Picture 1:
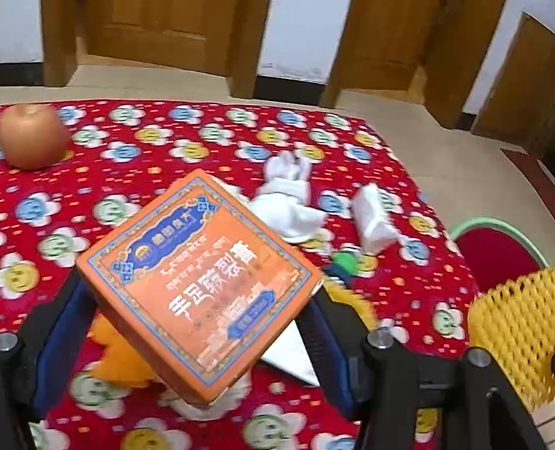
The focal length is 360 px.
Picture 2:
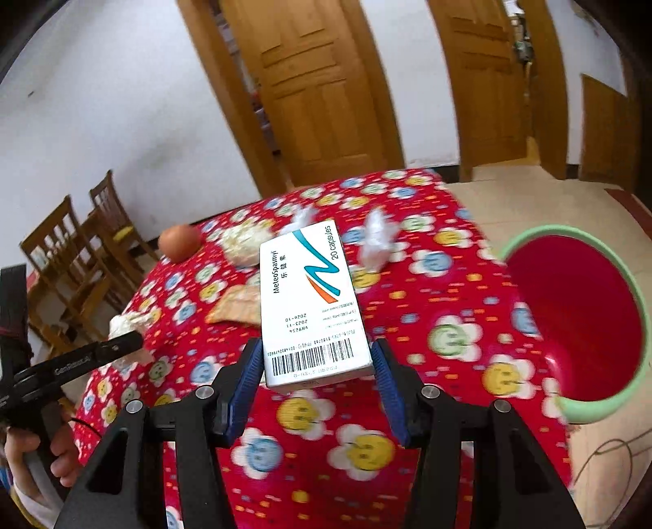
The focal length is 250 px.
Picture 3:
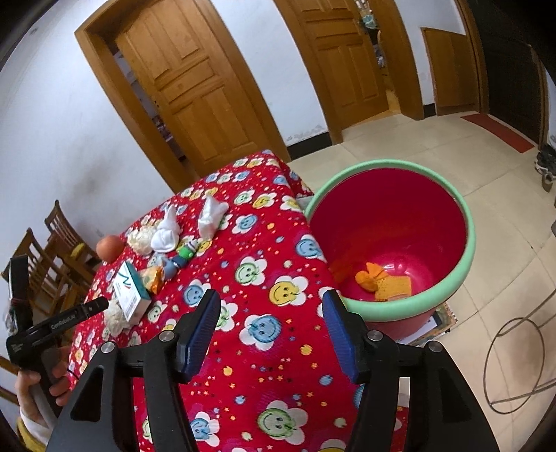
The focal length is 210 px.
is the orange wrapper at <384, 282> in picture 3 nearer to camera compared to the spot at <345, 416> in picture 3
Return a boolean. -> false
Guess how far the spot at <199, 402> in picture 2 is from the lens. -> Close to 2.7 inches.
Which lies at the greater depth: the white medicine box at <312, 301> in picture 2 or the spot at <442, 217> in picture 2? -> I'd go with the spot at <442, 217> in picture 2.
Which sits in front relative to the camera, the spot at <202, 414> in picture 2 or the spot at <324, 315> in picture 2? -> I'd say the spot at <202, 414> in picture 2.
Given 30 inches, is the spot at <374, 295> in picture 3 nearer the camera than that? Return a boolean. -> true
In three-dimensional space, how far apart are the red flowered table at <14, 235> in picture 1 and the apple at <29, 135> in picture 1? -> roughly 3.9 inches
